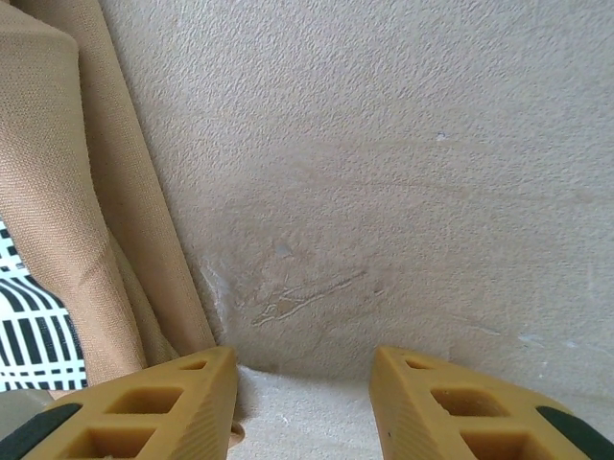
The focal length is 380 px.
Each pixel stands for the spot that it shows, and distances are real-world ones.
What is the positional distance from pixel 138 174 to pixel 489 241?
8.1 cm

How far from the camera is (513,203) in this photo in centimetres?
7.6

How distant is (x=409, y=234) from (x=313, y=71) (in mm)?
40

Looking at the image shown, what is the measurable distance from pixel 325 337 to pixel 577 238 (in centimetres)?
5.8

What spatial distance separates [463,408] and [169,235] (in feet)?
0.248

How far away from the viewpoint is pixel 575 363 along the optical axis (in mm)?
80

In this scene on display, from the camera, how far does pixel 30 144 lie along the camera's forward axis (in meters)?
0.073

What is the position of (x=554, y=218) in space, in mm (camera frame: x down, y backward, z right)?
(-2, -75, 50)

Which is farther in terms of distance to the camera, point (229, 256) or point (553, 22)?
point (229, 256)

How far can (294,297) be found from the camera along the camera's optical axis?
0.091m

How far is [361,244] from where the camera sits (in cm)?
8.5

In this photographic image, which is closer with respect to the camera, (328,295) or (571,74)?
(571,74)

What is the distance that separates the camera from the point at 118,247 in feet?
0.310

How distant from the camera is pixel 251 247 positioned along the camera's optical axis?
0.298 ft

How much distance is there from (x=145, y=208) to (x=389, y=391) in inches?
2.80

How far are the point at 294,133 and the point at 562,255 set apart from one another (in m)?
0.061

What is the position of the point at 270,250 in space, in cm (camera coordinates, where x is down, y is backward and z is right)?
(0.5, -9.0, -0.8)

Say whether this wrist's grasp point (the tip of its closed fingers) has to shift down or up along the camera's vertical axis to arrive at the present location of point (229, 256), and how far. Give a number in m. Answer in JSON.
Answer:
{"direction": "up", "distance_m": 0.027}

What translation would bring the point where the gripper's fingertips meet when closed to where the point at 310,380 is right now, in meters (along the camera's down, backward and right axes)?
(0.005, -0.002, 0.001)

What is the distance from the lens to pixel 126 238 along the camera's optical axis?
95 mm

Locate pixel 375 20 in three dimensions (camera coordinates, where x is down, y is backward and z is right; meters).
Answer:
(-0.041, -0.074, 0.014)

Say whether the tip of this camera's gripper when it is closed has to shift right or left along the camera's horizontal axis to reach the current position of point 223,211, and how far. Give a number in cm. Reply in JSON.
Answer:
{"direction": "left", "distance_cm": 2.0}

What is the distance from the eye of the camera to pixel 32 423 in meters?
0.060

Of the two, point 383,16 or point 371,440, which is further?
point 371,440

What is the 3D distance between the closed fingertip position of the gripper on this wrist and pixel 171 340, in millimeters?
37
